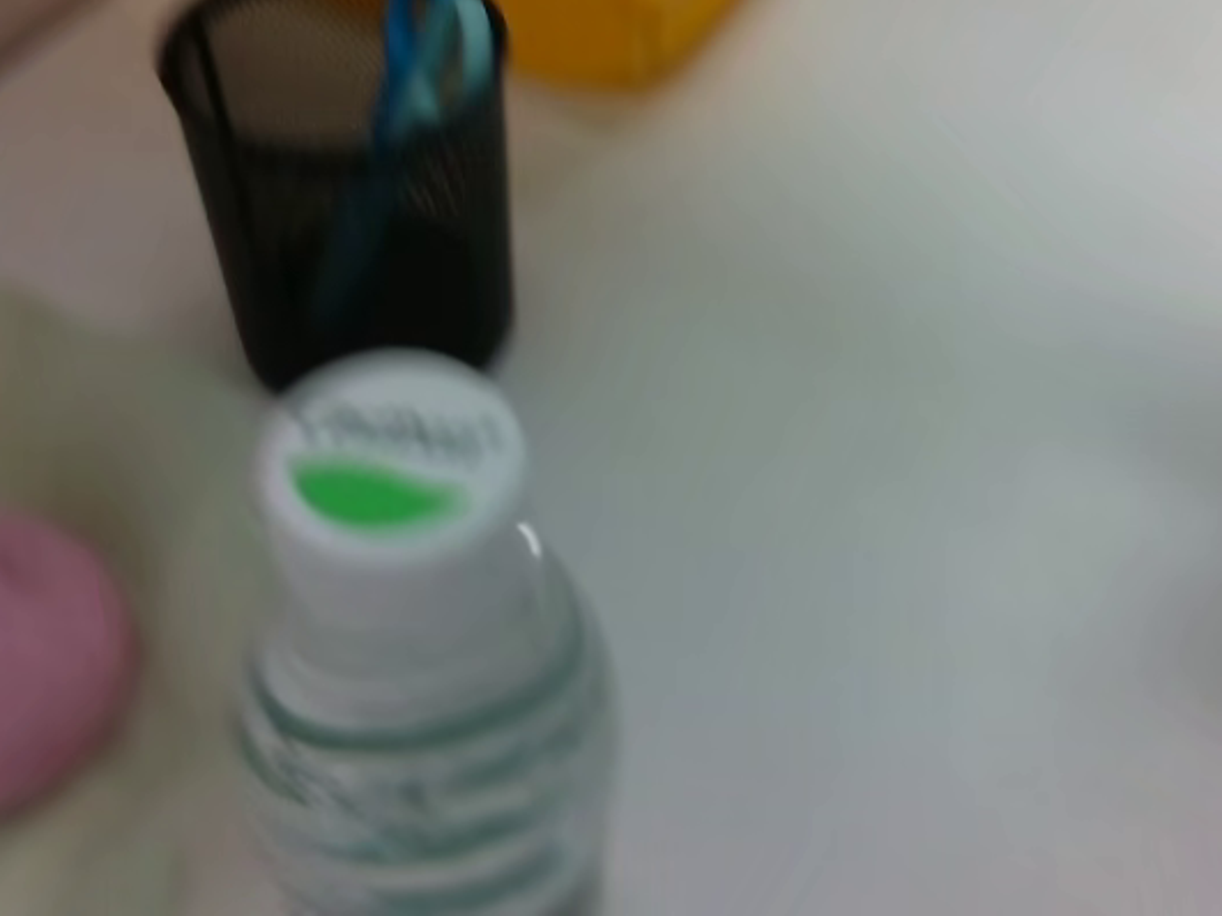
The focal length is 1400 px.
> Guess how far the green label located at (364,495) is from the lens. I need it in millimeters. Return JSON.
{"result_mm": 164}
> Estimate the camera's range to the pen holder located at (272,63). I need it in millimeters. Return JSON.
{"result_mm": 373}
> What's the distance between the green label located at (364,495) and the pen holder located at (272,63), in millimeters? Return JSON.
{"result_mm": 240}
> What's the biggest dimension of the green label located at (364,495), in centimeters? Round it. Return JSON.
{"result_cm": 2}
